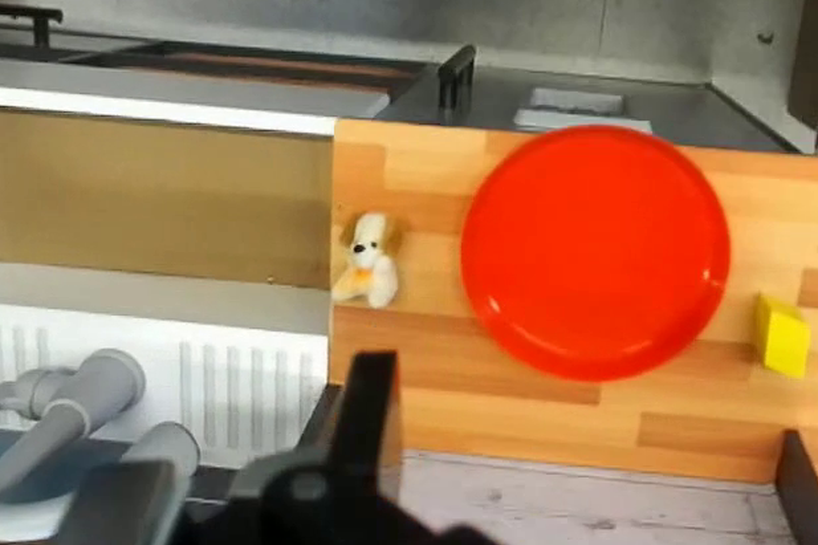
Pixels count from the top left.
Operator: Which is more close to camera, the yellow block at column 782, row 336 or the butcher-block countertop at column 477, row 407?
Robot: the yellow block
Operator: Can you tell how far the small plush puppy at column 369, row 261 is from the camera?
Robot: around 63.7 cm
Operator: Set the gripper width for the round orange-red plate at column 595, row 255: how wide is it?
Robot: around 18.4 cm
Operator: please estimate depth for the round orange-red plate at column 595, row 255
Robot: around 68.2 cm
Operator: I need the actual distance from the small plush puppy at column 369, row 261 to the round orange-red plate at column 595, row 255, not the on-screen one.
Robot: around 15.9 cm
